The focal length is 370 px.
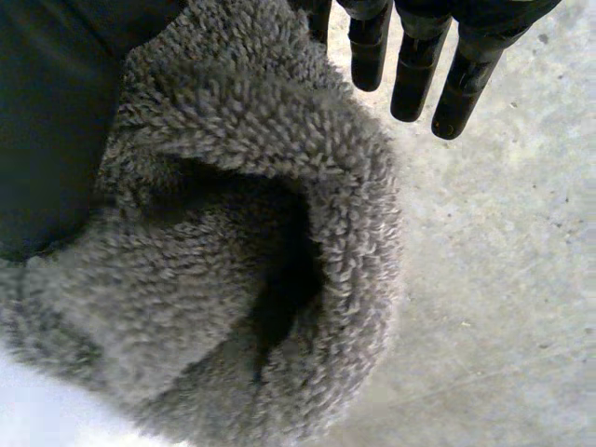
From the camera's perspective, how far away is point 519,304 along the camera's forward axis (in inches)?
24.20

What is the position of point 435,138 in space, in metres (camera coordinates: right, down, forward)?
(0.206, -0.121, 0.536)

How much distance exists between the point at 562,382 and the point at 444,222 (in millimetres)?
387

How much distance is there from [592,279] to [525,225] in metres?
0.140

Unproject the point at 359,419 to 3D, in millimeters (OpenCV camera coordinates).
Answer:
(153, 468, 856)

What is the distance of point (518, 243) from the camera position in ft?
1.872

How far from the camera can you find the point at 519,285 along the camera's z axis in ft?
1.970

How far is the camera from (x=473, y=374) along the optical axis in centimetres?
70.6

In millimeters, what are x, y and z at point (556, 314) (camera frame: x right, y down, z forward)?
(436, 157, 605)

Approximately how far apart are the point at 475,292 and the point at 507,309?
0.061 m

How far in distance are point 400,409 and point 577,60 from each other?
2.364 feet

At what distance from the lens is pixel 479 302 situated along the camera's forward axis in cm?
63.3

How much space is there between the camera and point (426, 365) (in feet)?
2.388

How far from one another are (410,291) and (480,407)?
314mm

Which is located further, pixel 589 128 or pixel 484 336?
pixel 484 336

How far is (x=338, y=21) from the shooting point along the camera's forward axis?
501 mm

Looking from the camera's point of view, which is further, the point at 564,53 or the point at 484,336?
the point at 484,336

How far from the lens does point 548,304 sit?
601 mm

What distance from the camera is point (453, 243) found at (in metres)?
0.599

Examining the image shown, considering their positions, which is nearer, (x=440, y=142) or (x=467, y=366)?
(x=440, y=142)

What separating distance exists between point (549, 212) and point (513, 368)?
1.043 ft
